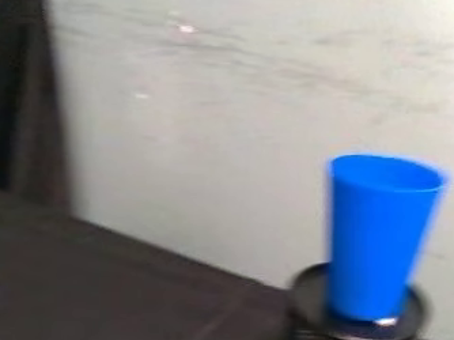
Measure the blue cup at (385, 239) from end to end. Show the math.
True size ≈ 9.4 cm
Edge pixels: (385, 319), (387, 157)
Apparent size = sqrt((387 - 385)^2 + (319 - 157)^2) = 162 px
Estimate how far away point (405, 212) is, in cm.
26.5
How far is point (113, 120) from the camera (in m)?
0.90
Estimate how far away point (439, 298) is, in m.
0.73
